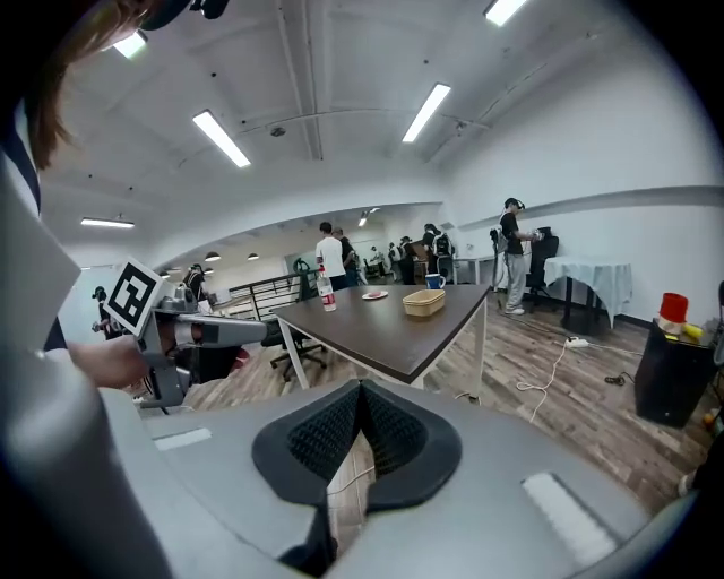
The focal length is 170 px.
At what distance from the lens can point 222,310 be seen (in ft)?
7.663

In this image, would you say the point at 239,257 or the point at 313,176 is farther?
the point at 239,257

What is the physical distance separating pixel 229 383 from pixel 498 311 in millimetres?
3669

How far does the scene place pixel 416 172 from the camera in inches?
144.69

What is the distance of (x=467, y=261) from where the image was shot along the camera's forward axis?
3688 millimetres

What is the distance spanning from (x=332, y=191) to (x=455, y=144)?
9.742 ft

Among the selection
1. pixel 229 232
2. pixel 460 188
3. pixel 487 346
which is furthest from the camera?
pixel 460 188

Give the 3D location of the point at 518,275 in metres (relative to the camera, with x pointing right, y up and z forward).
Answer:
(2.147, 0.222, 1.861)

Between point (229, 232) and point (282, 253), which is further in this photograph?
point (282, 253)

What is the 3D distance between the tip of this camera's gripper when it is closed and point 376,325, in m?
0.492

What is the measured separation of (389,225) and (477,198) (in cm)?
355.7

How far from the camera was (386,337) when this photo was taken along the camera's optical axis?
483 mm

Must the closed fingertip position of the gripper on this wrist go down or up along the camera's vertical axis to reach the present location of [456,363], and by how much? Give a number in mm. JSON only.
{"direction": "down", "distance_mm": 592}

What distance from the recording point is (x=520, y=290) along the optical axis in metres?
1.893

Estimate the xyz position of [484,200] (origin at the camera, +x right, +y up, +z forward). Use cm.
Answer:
(249.3, 185.9, 280.7)

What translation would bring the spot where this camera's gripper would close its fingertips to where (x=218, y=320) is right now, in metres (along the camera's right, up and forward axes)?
(-0.149, 0.021, 0.045)

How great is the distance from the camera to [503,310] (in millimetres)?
2119

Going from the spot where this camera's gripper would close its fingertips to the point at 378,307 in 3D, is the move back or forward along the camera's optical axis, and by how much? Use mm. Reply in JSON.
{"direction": "forward", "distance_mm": 706}

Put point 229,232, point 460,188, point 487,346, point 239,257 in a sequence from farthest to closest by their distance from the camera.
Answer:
point 239,257 → point 460,188 → point 229,232 → point 487,346

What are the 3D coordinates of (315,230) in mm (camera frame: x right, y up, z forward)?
(-1479, 1903, 5007)

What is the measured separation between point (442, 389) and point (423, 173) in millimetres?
4667

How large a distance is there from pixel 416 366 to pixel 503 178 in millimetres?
3767

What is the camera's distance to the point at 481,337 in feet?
2.847

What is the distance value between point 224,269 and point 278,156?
11.953 feet

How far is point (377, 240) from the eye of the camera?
6252 mm

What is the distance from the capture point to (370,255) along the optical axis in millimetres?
6272

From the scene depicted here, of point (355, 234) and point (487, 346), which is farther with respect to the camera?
point (355, 234)
